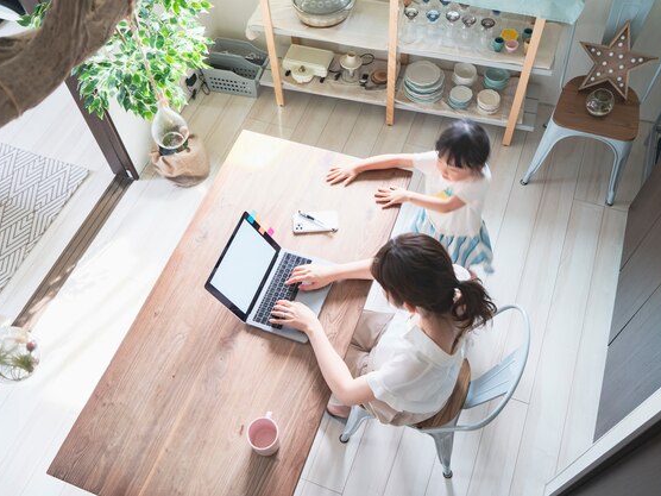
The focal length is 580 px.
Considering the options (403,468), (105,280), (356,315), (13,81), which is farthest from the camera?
(105,280)

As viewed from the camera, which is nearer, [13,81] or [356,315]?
[13,81]

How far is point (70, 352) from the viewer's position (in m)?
2.57

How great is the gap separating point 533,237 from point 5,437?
2513mm

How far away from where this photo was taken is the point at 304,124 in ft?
10.9

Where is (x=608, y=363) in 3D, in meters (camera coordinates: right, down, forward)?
(1.15, 0.48, 2.41)

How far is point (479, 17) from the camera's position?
2836 mm

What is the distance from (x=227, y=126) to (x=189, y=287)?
173 cm

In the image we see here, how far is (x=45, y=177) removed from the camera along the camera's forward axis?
123 inches

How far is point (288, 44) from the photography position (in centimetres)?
343

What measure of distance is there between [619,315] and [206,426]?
5.87 feet

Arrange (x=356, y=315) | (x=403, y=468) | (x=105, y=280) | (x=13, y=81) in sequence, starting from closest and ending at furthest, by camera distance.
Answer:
(x=13, y=81) → (x=356, y=315) → (x=403, y=468) → (x=105, y=280)

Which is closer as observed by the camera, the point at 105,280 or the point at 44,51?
the point at 44,51

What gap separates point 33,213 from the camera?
300 cm

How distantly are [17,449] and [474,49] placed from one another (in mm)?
2665

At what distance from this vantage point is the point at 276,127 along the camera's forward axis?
3307mm

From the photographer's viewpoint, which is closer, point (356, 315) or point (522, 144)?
point (356, 315)

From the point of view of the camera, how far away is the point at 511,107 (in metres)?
2.94

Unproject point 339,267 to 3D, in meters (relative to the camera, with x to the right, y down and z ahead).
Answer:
(0.03, 0.06, 1.81)

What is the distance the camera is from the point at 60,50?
100 cm

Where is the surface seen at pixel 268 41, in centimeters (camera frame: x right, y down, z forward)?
(-32, -107, 299)

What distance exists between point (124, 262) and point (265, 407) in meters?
1.53

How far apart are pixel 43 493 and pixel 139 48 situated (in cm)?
174
